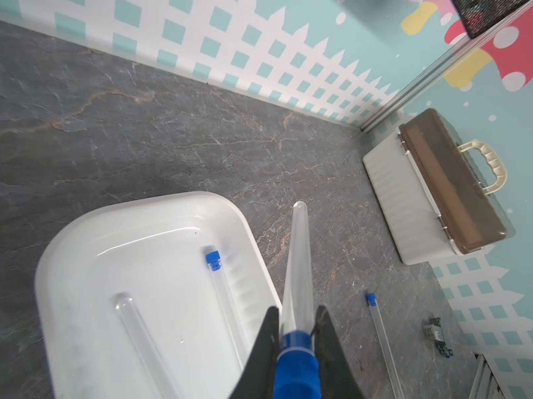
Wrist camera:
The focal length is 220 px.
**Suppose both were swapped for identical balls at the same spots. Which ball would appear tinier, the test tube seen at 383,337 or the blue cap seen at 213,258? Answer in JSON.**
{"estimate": "the test tube"}

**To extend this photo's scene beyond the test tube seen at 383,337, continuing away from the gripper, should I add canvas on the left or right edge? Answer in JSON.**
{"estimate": "right"}

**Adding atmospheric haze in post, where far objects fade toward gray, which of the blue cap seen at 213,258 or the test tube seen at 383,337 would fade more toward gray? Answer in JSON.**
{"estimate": "the test tube"}

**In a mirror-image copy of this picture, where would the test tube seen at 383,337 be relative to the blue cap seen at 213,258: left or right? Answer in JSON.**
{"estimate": "left"}

